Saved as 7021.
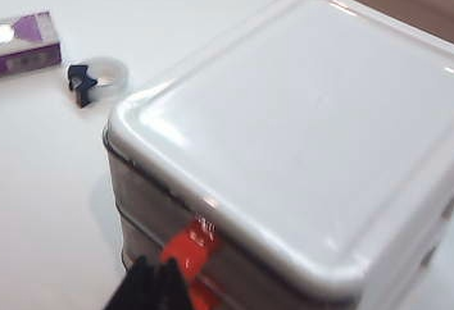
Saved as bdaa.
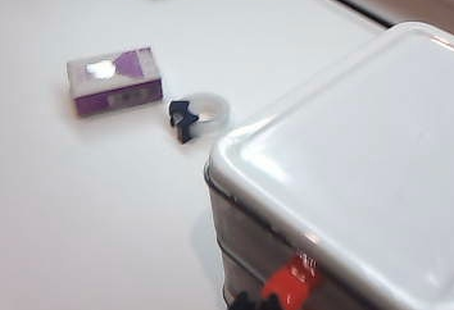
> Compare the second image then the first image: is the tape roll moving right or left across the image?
Left.
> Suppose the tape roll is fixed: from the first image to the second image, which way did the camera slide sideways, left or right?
Left.
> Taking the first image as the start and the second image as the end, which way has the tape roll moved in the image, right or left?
Right.
